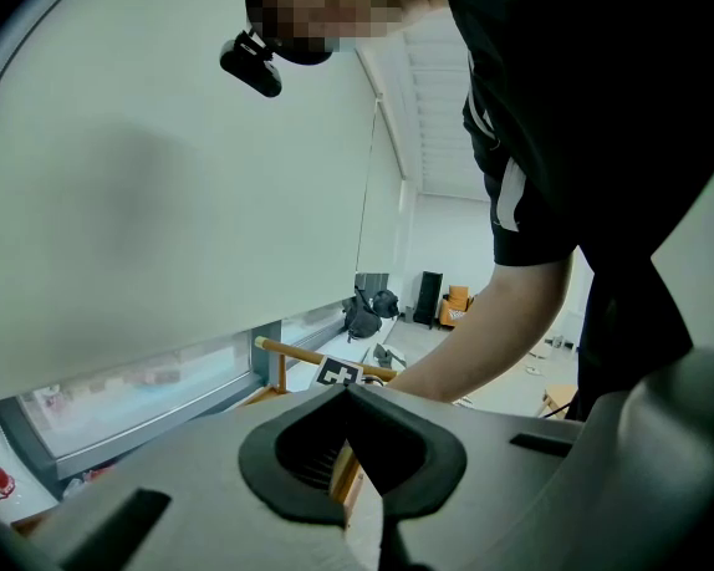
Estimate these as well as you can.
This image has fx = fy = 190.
Could you estimate how far the spot at column 253, row 149 is from the camera (feet)?
1.5ft
Who is nearer to the camera, the spot at column 386, row 199 or the spot at column 460, row 291?
The spot at column 386, row 199
Based on this photo, what's the distance between the spot at column 253, row 149 and the spot at column 460, row 271 (feet)?
13.3ft
Could you estimate how far the spot at column 255, row 307 is from the camera (feet)?
1.9ft
Give the depth of the spot at column 460, row 271 relative to the camera. [feet]
12.0ft
Under 30ft from the camera, the spot at column 442, row 286? Yes or no?
Yes
What's the camera's distance to the spot at column 388, row 194 (feet)?
7.2ft
Work out how far the spot at column 442, row 286 is from the spot at column 388, row 194. [feet]
7.7ft
